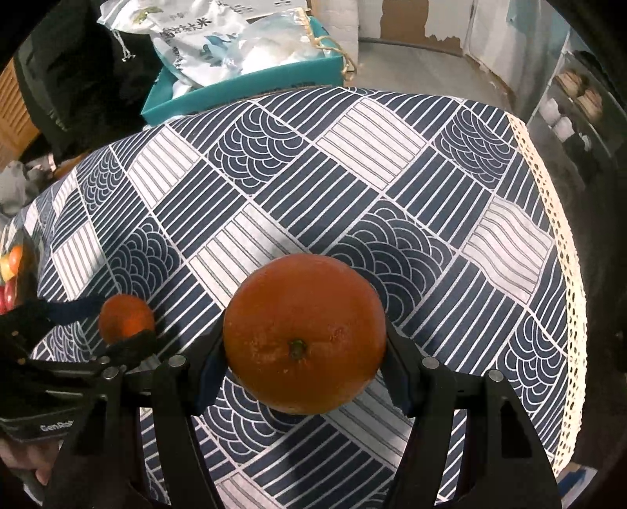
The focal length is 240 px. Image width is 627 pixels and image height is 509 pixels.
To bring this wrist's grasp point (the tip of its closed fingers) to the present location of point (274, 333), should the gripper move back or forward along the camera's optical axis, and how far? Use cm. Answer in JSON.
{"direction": "back", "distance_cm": 5.6}

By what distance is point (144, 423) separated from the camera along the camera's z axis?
12.6 cm

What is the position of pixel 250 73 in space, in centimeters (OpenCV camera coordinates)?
(-7.8, -26.9, 28.1)

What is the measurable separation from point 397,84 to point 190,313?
1.112m

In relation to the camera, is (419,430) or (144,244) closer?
(419,430)

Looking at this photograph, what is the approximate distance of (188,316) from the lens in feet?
0.540

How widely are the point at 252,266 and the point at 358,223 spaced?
8.3 centimetres

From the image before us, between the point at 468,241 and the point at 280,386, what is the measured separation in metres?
0.161

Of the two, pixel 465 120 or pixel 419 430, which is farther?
pixel 465 120

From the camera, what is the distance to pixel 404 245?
161 mm

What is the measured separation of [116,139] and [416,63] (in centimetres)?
136.1

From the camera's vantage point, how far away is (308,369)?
71 mm

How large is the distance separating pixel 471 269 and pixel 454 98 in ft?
0.582

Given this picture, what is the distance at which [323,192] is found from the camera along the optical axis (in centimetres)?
18.3

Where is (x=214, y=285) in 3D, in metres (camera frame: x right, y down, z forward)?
(-0.066, 0.024, 0.171)

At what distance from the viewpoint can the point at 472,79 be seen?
2.614 ft

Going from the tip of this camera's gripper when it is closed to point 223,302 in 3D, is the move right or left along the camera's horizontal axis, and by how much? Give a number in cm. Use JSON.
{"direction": "left", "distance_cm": 5.9}

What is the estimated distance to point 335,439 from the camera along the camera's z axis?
0.390 feet

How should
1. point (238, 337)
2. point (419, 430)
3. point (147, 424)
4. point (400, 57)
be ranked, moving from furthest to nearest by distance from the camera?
point (400, 57)
point (147, 424)
point (238, 337)
point (419, 430)

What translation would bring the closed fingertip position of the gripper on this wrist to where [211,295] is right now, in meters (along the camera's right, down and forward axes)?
(-0.069, -0.006, 0.040)

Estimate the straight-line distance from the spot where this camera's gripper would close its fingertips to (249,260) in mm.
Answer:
69

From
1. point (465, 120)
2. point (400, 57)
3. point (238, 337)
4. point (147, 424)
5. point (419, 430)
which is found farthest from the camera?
point (400, 57)

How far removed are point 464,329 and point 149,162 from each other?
32.0 centimetres

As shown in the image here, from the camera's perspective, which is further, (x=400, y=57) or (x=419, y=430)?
(x=400, y=57)

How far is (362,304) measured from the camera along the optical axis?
0.264 ft

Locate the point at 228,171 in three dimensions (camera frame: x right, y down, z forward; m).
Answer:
(-0.066, -0.073, 0.199)

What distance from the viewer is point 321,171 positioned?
0.188 m
